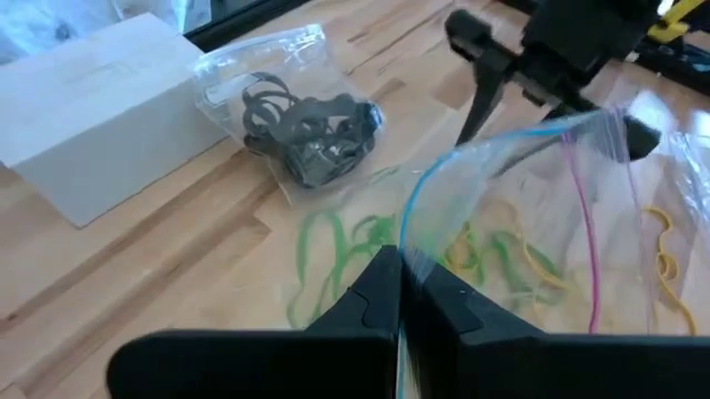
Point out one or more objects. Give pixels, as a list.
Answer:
- clear bag (521, 211)

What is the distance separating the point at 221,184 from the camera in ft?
1.063

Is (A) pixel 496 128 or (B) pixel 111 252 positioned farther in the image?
(A) pixel 496 128

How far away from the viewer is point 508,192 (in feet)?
1.153

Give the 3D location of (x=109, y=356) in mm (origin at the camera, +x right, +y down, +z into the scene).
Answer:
(-168, 104, 239)

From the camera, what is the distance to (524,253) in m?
0.313

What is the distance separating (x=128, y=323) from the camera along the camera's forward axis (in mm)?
252

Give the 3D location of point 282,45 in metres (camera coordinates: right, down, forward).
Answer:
(-0.073, -0.151, 0.343)

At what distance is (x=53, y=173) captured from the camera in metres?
0.243

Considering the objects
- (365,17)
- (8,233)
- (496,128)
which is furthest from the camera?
(365,17)

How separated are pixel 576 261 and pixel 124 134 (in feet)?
1.260

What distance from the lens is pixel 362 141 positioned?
1.039 feet

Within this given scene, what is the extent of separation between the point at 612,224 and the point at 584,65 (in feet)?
0.592

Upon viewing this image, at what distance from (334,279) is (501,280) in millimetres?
138

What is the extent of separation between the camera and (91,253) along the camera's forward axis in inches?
10.88

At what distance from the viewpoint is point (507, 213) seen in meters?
0.337

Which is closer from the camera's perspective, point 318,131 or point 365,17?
point 318,131

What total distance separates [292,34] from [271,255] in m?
0.217
